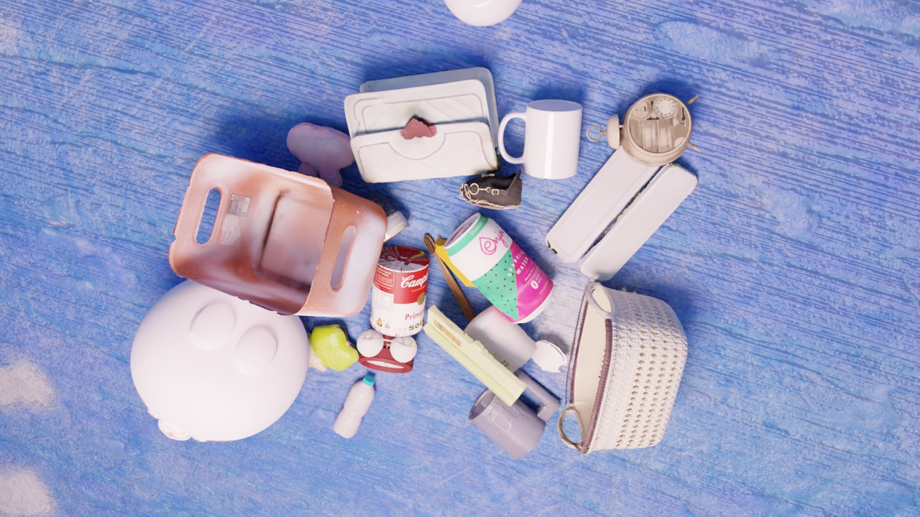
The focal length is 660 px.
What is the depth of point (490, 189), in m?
0.891
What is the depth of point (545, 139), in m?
0.857
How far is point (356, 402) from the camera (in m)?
1.159
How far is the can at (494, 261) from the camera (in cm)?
98.4
